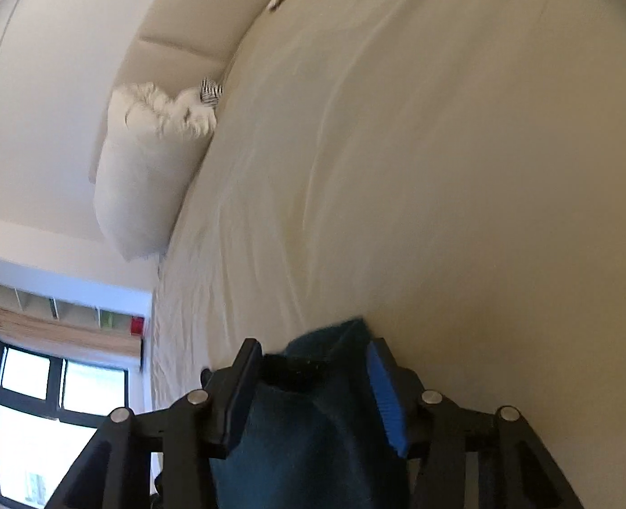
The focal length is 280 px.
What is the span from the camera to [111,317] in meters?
1.98

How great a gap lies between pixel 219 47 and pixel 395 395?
1.85m

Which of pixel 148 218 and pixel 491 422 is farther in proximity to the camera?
pixel 148 218

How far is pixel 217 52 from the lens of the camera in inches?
50.60

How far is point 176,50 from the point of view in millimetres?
1208

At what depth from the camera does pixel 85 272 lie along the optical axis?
1.61 meters

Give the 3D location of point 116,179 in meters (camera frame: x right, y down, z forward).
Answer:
(-0.761, -0.305, 0.866)

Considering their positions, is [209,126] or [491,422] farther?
[209,126]

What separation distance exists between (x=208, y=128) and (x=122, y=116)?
372 mm

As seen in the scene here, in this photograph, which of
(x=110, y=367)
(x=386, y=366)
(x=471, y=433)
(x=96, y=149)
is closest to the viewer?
(x=471, y=433)

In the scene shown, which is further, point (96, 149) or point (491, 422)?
point (96, 149)

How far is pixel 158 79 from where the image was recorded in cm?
118.7

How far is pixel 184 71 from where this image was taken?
1247 millimetres

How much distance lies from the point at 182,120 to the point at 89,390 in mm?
2464

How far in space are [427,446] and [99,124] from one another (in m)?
2.10

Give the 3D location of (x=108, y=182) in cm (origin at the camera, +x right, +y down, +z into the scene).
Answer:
(-82.4, -30.8, 88.1)

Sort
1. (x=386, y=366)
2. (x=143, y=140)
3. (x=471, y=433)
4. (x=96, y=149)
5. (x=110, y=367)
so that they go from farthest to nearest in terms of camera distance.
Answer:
(x=110, y=367) > (x=96, y=149) > (x=143, y=140) > (x=386, y=366) > (x=471, y=433)

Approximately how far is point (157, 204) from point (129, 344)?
180.1 centimetres

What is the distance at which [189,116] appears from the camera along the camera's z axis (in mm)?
886

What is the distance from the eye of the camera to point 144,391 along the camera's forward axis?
6.263 ft

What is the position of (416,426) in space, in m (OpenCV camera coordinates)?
(0.030, 0.049, 0.065)

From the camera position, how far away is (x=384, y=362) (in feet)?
0.32

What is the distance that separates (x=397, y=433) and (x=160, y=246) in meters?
1.29
